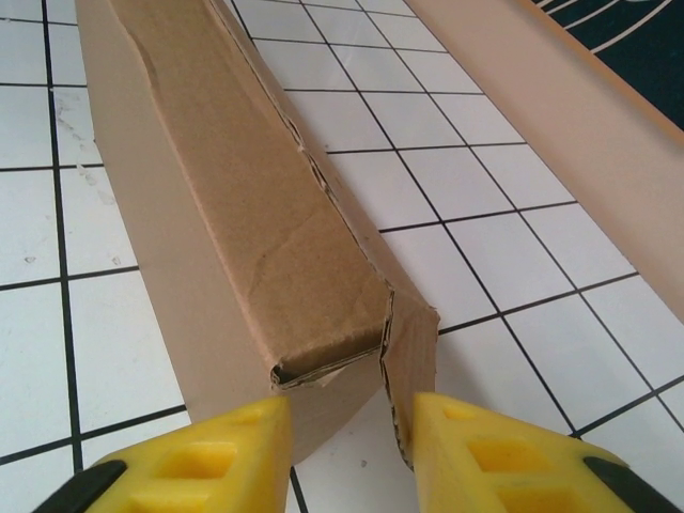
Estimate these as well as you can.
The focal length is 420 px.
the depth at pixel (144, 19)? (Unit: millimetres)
166 mm or so.
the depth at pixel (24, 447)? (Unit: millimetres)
205 mm or so.
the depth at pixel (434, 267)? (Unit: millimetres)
355 mm or so.
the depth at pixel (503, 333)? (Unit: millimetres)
334 mm or so.
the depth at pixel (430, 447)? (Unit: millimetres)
73 mm or so.
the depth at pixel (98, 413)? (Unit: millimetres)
223 mm or so.
